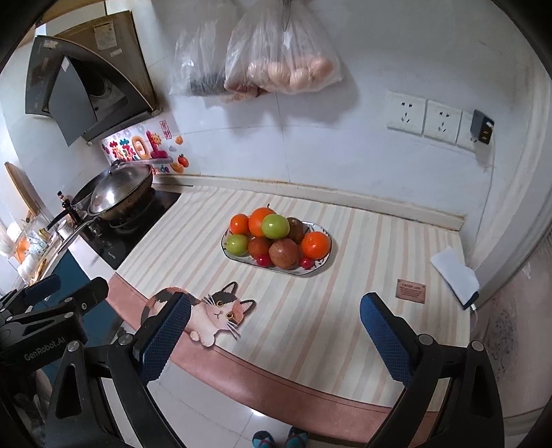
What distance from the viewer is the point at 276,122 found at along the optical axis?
0.51 m

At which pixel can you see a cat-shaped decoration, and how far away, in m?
(210, 312), 0.441 m

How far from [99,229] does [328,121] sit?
984 mm

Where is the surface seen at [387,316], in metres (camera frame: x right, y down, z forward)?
(0.054, 0.039, 0.087)

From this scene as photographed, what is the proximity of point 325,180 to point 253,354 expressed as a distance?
0.48 metres

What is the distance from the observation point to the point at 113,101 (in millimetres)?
523

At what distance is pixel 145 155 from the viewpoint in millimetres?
843

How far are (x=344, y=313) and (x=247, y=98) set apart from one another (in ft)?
1.75

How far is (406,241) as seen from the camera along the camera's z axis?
48.0 centimetres

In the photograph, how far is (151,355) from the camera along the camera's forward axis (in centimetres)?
6.8

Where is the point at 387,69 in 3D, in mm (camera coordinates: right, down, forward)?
(232, -338, 292)

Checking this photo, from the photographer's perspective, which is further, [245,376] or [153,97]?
[153,97]

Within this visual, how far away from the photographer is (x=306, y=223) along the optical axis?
0.55m

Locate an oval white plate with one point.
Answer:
(321, 263)

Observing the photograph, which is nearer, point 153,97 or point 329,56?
point 329,56

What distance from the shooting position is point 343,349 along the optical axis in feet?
1.12

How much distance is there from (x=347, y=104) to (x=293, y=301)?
0.45 m

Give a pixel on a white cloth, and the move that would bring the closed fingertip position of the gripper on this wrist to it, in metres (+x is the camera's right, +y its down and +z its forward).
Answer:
(454, 276), offset (0.426, 0.063, 0.237)

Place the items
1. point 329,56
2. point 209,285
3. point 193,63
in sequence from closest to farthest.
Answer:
1. point 329,56
2. point 193,63
3. point 209,285

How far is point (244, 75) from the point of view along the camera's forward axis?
1.131 feet
